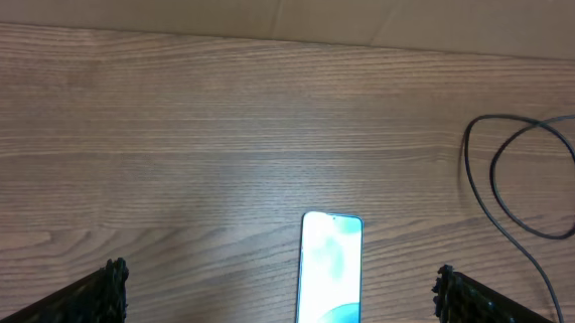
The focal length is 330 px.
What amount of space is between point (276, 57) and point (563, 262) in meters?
0.50

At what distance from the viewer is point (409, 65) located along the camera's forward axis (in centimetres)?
49.6

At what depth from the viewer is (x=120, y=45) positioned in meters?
0.42

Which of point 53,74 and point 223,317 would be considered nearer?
point 223,317

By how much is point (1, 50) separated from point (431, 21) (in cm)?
54.9

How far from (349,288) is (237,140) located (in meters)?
0.23

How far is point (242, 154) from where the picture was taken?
41.3cm

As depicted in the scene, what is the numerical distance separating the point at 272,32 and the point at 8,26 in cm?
32.8

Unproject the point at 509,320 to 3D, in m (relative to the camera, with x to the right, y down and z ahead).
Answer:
(0.047, 0.034, 0.068)

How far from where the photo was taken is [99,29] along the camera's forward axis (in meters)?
0.42

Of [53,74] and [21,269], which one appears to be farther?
[53,74]

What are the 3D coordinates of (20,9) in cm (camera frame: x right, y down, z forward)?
(-31.6, -18.0, 38.5)

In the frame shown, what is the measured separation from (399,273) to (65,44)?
1.669 feet

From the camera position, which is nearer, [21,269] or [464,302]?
[464,302]

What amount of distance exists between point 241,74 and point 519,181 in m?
0.43

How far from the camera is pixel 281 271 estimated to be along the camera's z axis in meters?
0.38

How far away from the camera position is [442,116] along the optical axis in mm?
483

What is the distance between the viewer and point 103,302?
3.29 inches

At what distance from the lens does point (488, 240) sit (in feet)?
1.46

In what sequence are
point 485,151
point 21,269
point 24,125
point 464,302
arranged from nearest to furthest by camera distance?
point 464,302, point 21,269, point 24,125, point 485,151

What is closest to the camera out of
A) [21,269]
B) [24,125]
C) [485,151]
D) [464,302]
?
[464,302]

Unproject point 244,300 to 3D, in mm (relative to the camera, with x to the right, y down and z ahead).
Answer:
(-49, 159, 368)

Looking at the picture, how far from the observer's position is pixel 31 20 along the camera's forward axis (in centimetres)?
40.3
